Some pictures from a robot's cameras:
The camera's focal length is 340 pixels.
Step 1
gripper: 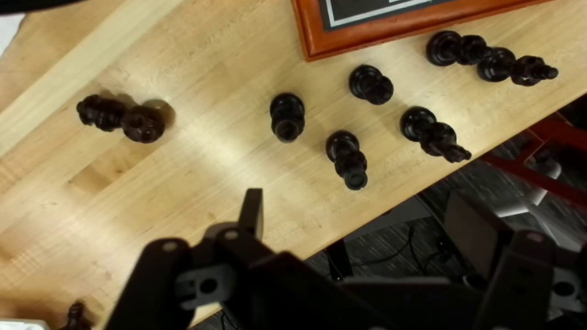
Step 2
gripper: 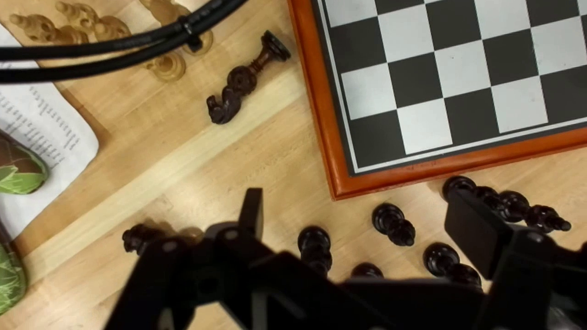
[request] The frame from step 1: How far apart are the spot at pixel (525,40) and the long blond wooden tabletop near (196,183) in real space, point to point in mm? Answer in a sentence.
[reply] It's about 314 mm.
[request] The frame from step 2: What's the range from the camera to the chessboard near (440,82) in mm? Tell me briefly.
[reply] Estimated at 281 mm.
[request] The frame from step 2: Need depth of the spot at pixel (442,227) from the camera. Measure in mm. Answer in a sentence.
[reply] I'd say 310 mm.
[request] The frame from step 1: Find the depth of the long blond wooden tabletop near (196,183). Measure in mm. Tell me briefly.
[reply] Depth: 327 mm.
